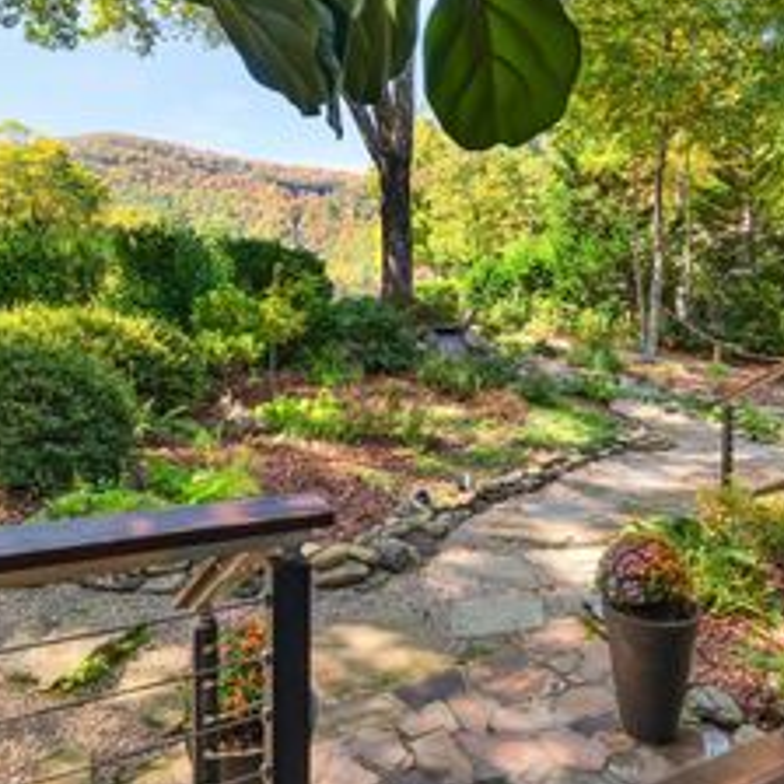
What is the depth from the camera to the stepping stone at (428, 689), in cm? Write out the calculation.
Opposite edges: (400, 703), (463, 676)
Real size parallel to the image plane ≈ 23.8 cm
Size in the image = √((463 - 400)² + (703 - 676)²) = 69 px
Focal length ≈ 790 px
Depth = focal length · real size / size in the image = 790 · 23.8 / 69 = 272.5 cm
